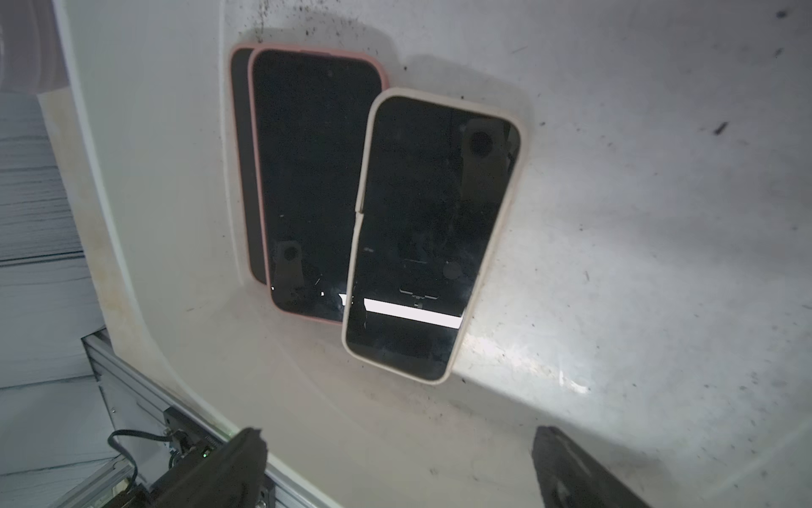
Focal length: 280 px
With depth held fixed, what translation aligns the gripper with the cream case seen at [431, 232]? right 15 mm, up 31 mm
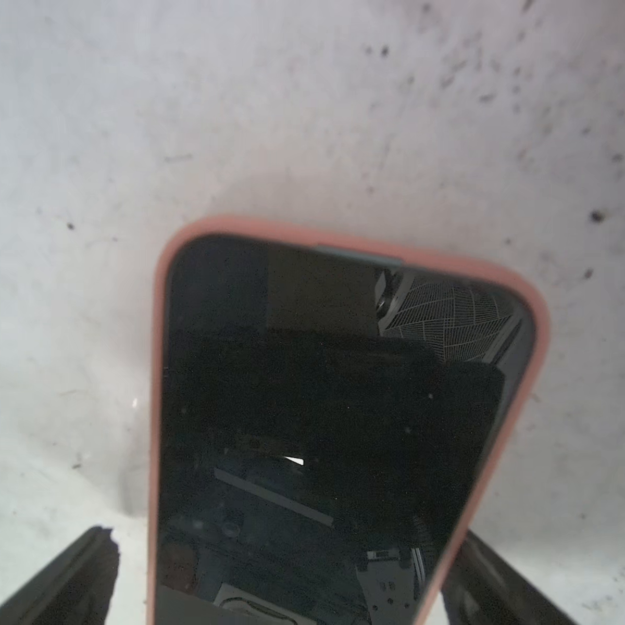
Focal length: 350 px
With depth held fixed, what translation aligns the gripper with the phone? right 10 mm, up 38 mm
